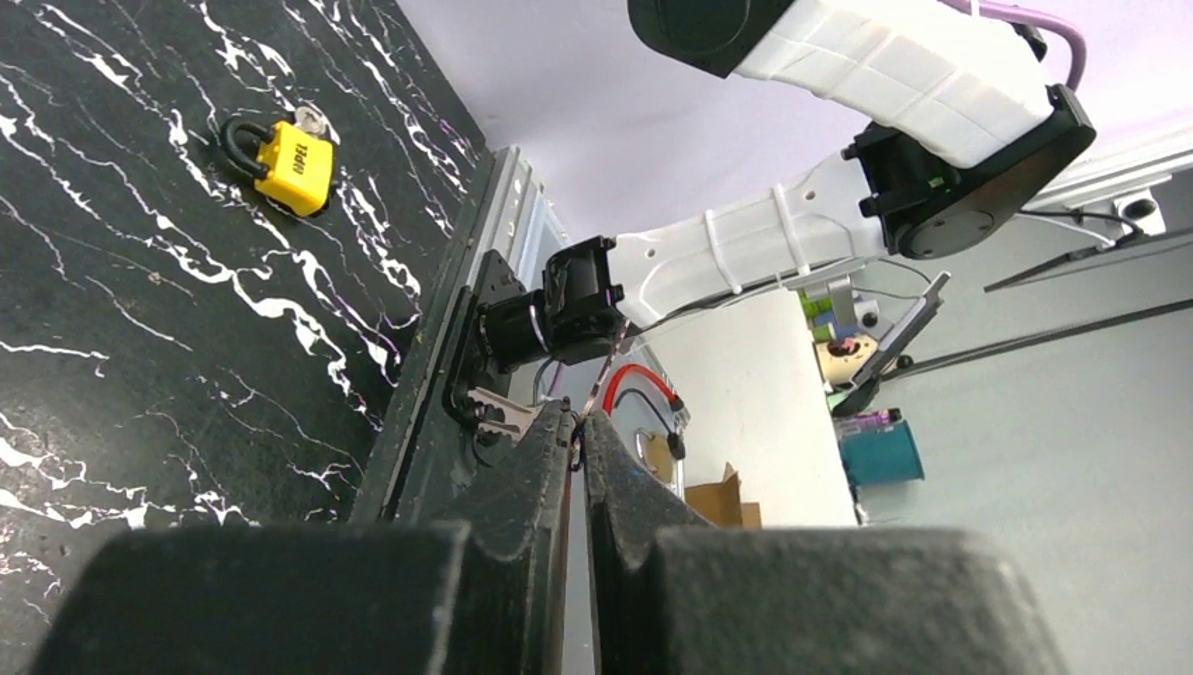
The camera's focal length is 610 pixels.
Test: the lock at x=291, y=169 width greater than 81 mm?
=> No.
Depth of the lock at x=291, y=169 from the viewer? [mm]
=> 366
